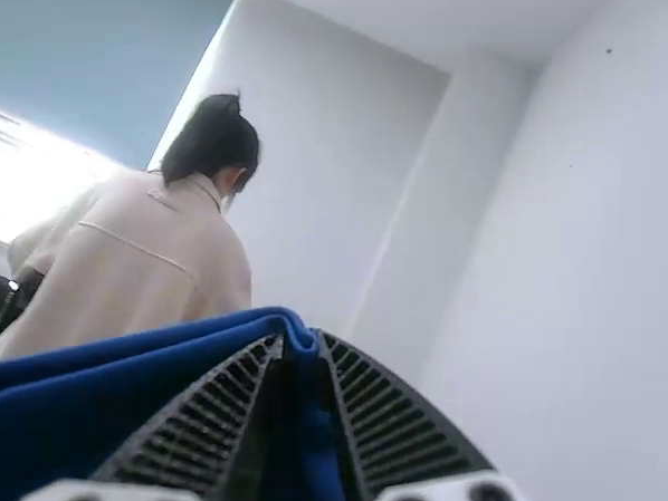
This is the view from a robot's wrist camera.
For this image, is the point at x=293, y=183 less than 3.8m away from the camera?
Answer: Yes.
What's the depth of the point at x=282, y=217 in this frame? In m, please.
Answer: 1.74m.
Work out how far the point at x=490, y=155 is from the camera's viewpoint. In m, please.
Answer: 1.60m.
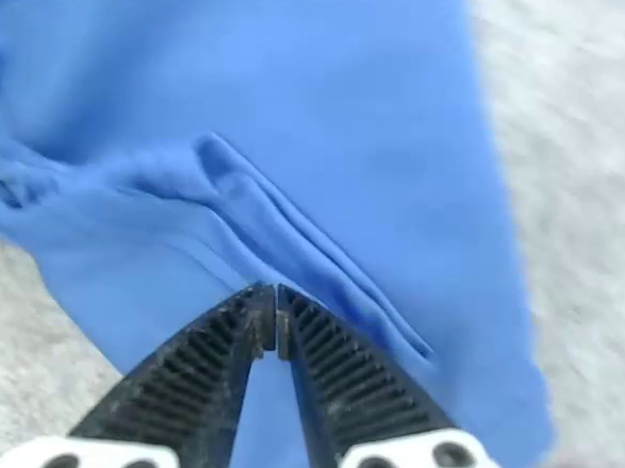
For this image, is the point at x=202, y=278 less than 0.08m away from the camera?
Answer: No.
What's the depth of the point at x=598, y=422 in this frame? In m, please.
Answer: 0.19m.
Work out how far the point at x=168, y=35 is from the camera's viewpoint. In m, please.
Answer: 0.12m.
